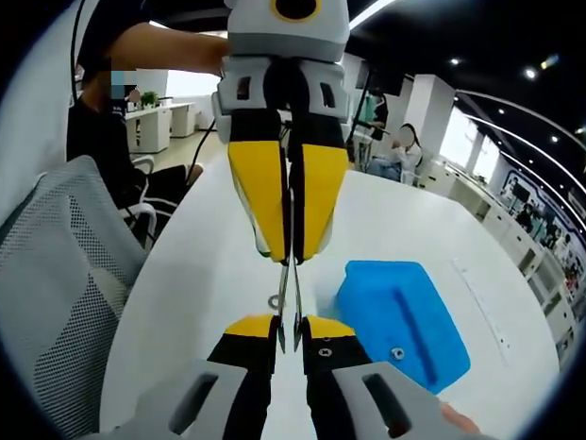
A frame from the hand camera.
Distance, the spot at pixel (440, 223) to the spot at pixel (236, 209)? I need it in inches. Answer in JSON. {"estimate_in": 22.7}
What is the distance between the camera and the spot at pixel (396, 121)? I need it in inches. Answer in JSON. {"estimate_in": 143.8}
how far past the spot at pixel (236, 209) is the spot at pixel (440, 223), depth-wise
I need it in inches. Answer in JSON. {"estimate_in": 6.0}
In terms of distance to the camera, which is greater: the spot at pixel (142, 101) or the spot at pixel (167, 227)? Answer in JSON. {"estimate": "spot at pixel (142, 101)"}
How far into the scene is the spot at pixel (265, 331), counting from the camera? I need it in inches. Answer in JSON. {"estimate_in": 3.2}
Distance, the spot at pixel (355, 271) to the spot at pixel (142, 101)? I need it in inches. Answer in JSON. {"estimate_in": 151.8}
